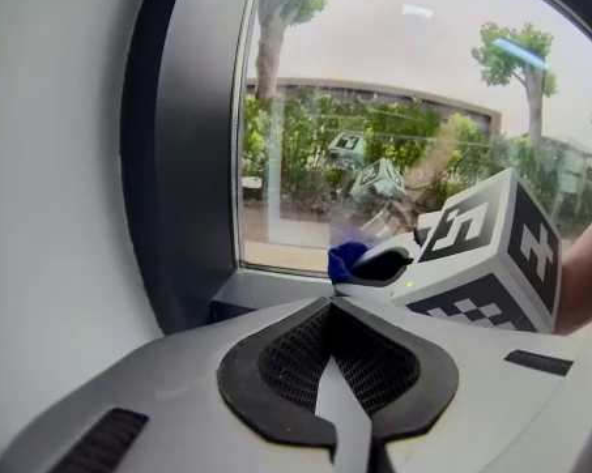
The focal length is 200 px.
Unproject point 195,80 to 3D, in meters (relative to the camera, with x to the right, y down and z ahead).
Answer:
(-0.101, -0.141, 0.145)

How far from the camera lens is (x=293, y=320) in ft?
0.29

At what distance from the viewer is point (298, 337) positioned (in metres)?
0.09

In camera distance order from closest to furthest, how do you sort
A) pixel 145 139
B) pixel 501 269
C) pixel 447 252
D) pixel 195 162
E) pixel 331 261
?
pixel 501 269, pixel 447 252, pixel 145 139, pixel 195 162, pixel 331 261

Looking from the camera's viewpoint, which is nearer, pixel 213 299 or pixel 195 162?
pixel 195 162

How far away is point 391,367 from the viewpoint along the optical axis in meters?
0.07

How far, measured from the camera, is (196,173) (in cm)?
18.4

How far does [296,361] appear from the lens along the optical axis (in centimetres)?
8.5

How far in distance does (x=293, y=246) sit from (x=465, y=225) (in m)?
0.27

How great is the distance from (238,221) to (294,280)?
11.6 centimetres

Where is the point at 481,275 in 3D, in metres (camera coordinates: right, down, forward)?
(0.072, 0.019, 0.059)

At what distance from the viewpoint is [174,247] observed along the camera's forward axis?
17.3cm

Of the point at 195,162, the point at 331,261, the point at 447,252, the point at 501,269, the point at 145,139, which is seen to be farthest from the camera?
the point at 331,261

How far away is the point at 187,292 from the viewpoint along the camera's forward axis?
0.20 metres

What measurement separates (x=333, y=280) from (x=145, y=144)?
0.23 meters

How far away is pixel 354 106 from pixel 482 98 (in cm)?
23.1

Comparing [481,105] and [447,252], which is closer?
[447,252]

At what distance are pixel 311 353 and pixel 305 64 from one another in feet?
1.08

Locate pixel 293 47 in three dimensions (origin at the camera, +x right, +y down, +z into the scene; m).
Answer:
(-0.014, -0.272, 0.211)

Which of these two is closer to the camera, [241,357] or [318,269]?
[241,357]

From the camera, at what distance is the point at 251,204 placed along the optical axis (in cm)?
30.2

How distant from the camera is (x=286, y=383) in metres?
0.08

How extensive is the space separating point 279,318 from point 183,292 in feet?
0.49
